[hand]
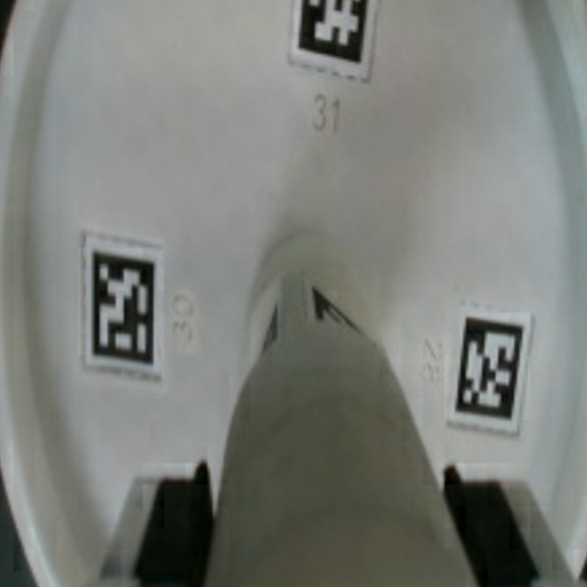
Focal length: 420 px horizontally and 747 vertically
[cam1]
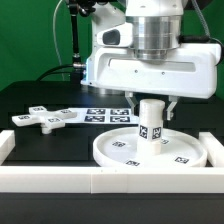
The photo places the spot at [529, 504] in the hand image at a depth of 2.9 inches.
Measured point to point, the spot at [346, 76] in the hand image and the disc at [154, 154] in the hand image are 2.4 inches apart.
